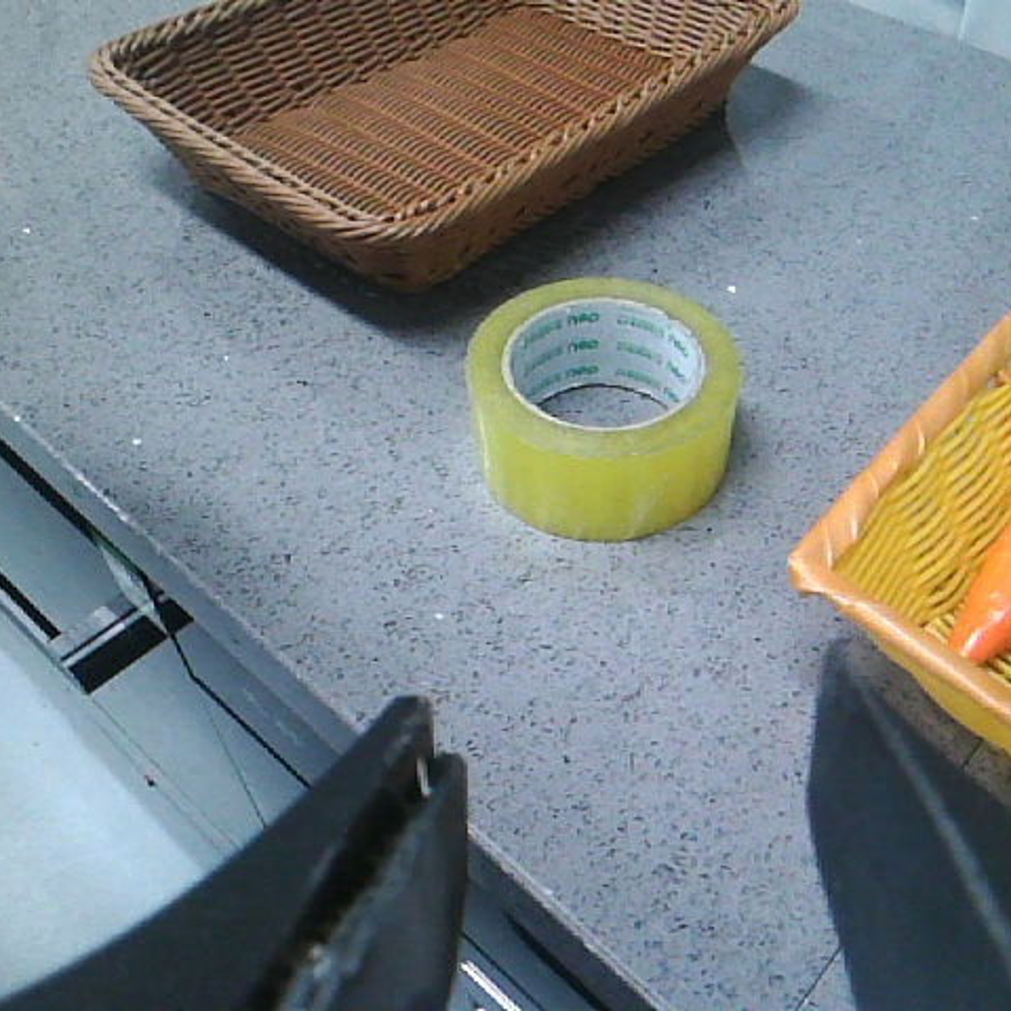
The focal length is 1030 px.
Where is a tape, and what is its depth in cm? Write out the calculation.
Location: (586, 483)
Edge pixels: (474, 409), (734, 409)
Size in the image = 734 − 474 = 260 px
Real size ≈ 10.0 cm
Depth = focal length × real size ÷ size in the image = 1030 × 10.0 ÷ 260 = 39.6 cm
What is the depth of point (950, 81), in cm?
68.7
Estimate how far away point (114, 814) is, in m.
1.200
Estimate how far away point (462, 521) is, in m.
0.422
